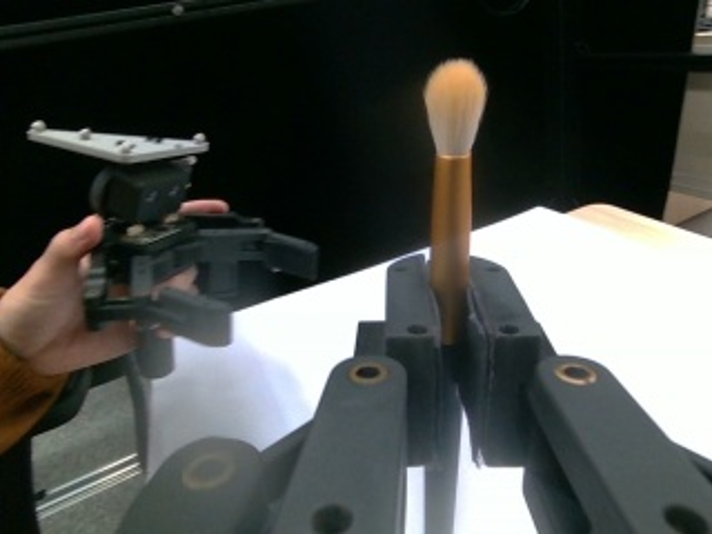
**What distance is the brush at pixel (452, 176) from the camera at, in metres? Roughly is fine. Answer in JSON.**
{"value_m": 0.08}

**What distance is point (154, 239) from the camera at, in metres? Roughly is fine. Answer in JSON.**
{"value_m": 0.30}

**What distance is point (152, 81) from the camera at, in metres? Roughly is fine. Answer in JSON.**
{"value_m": 1.02}

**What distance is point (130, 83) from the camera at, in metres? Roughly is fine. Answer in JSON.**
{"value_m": 1.01}

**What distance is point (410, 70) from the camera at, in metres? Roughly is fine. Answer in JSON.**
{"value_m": 1.19}

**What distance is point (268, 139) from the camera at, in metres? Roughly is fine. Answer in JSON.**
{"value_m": 1.12}

